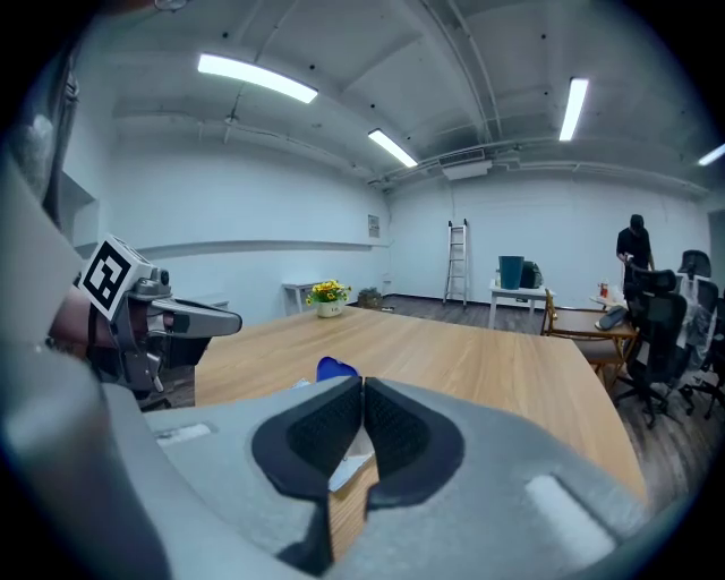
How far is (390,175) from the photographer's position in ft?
11.293

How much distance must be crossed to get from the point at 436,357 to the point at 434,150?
13.808 ft

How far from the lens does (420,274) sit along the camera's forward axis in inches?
165.27

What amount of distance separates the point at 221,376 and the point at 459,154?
406.8 centimetres

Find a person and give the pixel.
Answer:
(634, 245)

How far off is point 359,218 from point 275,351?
12.302 feet

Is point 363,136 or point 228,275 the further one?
point 363,136

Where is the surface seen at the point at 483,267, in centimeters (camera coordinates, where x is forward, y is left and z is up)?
(318.5, -249.5, 49.7)

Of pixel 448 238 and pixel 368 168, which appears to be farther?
pixel 448 238

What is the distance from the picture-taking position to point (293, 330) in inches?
26.24

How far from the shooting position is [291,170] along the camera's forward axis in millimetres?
2449

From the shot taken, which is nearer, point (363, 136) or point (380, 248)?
point (363, 136)

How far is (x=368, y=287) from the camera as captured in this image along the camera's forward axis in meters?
4.246

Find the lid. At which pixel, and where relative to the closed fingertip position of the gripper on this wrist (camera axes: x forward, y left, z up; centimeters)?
(334, 368), offset (18.2, 4.9, -8.7)

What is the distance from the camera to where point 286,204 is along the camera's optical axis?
2.491 m

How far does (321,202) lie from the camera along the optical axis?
2.971 meters

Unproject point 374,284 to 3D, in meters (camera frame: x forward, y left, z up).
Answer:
(4.397, -0.227, 0.164)

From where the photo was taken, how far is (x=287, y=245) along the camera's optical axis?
105.20 inches

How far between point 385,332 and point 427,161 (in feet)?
11.922
